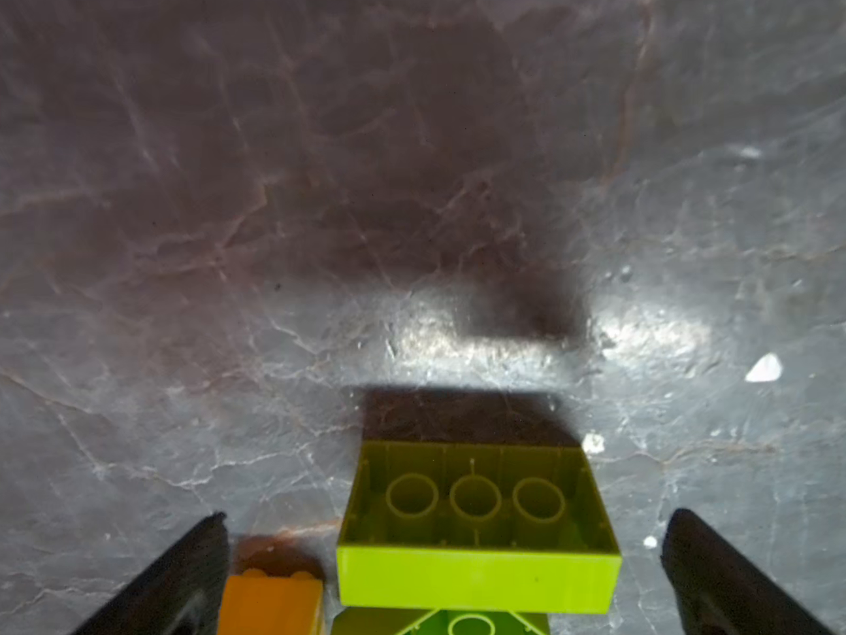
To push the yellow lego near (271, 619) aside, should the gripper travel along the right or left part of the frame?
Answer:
left
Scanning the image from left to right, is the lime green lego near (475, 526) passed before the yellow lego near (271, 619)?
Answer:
no
